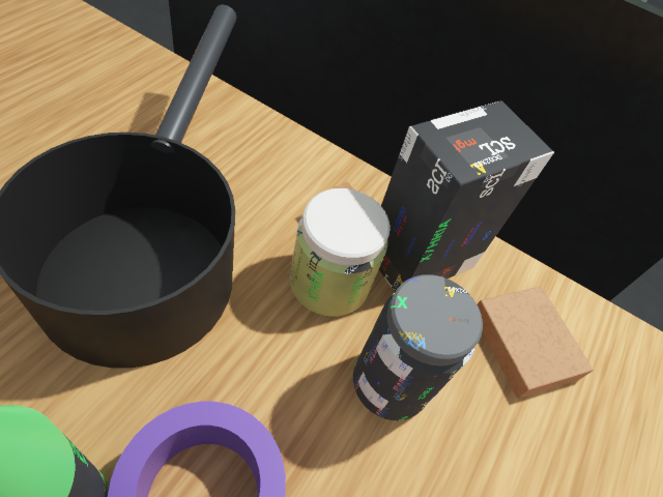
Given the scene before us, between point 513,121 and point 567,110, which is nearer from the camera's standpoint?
point 513,121

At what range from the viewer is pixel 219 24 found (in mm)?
484

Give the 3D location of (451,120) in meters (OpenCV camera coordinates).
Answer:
(0.092, -0.098, 0.388)

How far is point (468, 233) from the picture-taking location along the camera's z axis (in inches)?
16.96

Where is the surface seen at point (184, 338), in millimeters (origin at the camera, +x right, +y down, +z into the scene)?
(-115, 71, 399)

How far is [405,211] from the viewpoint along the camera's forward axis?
0.42 metres

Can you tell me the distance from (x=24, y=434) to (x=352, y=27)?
81.7 centimetres

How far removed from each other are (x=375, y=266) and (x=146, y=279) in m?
0.20

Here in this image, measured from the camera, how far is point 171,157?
1.428ft

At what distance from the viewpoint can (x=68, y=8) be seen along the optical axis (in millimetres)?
659

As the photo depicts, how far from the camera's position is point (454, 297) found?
0.34 meters

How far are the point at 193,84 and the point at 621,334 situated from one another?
1.537 feet

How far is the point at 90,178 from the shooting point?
1.441ft

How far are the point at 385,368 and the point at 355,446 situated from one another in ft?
0.29

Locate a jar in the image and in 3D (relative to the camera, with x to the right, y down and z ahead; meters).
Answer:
(416, 346), at (0.053, 0.060, 0.313)

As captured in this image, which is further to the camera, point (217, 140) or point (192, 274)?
point (217, 140)

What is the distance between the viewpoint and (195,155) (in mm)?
420

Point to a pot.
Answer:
(125,233)

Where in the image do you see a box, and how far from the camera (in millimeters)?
[531,342], 447 millimeters

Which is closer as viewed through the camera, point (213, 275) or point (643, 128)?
point (213, 275)
